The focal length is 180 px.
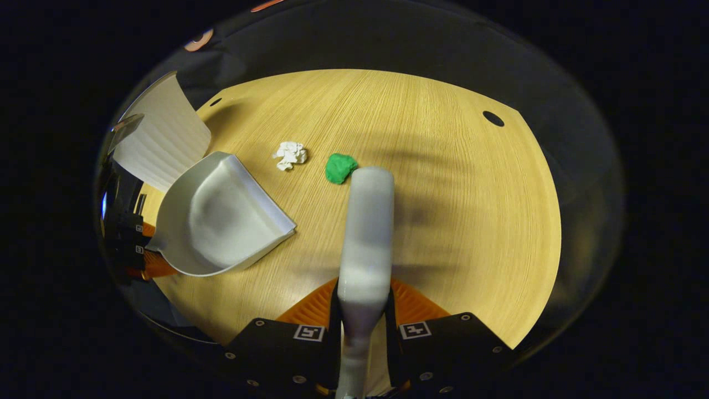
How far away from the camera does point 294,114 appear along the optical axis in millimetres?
263

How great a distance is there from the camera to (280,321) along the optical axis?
7.0 centimetres

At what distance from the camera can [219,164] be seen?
0.752 feet

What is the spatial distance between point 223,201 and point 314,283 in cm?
18.7

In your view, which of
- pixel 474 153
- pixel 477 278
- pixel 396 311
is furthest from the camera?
pixel 474 153

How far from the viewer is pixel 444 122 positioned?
24.2cm

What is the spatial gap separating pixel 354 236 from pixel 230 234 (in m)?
0.186

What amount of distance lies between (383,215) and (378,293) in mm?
61

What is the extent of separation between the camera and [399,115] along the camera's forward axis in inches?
9.75

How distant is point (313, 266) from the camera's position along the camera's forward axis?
0.172 meters

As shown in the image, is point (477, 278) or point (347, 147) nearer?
point (477, 278)

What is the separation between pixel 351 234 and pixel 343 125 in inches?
7.83

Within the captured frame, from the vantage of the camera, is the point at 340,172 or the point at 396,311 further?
the point at 340,172

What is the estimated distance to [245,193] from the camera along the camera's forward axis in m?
0.211

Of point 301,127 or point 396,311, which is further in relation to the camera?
point 301,127

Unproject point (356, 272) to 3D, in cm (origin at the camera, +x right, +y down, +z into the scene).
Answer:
(0.1, 5.1, 10.8)

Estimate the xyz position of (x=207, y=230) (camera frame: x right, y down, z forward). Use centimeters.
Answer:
(-22.2, 4.6, 19.5)

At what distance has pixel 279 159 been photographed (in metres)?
0.226

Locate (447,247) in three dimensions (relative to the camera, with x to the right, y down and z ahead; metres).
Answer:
(0.100, 0.055, 0.170)

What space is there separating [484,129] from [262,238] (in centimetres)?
41.1

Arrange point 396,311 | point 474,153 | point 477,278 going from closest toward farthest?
point 396,311
point 477,278
point 474,153

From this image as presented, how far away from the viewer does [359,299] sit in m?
0.102

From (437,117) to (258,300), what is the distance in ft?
1.314
